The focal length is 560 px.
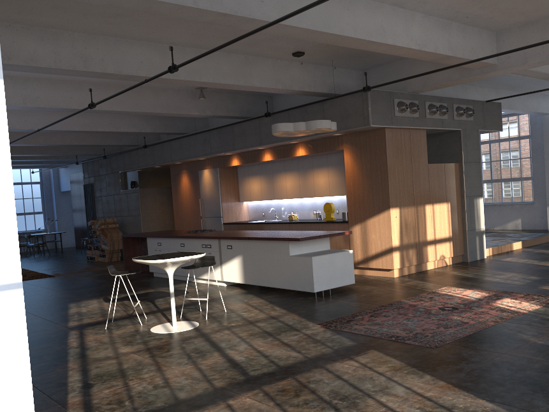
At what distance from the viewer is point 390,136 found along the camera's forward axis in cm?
1008

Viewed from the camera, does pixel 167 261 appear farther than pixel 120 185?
No

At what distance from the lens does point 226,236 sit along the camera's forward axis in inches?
408

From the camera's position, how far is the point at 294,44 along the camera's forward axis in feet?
29.2

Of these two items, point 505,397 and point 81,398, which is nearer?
point 505,397

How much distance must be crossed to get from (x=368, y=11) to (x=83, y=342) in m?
5.37

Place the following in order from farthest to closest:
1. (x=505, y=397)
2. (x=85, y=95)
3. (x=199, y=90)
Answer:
(x=199, y=90)
(x=85, y=95)
(x=505, y=397)

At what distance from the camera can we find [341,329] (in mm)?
6569

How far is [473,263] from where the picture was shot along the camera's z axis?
11059 mm

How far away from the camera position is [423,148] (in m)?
10.7

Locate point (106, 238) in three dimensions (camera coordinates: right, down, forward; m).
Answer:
(-5.04, 1.00, 17.38)

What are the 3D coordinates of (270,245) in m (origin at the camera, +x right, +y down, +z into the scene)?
(-0.07, 0.65, 9.42)

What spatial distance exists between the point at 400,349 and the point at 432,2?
4452mm

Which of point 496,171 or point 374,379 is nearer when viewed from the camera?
point 374,379

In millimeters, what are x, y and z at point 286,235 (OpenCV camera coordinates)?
(203, 492, 9360)

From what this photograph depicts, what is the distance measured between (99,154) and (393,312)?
14971mm

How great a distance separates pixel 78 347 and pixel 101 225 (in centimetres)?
1118

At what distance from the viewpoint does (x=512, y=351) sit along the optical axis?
518 cm

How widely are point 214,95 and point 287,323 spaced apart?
22.1 ft

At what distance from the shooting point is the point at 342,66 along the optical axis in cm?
1058

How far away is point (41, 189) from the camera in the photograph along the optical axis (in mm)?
25762

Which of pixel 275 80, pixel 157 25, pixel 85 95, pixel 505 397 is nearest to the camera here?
pixel 505 397

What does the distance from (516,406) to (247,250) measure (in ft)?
21.3
